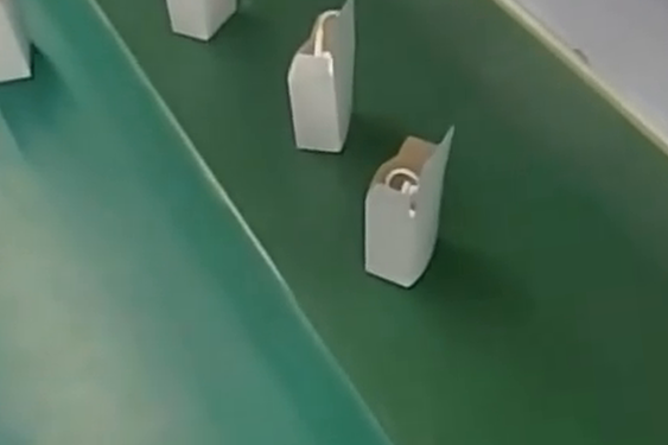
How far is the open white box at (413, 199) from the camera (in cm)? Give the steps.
Opposite edges: (413, 136), (389, 283)
Real span ~ 12.5 cm
Span in the image = sqrt((413 - 389)**2 + (283 - 136)**2) = 149 px
Focal length ~ 940 px
Depth = focal length * real span / span in the image = 940 * 12.5 / 149 = 78.9 cm
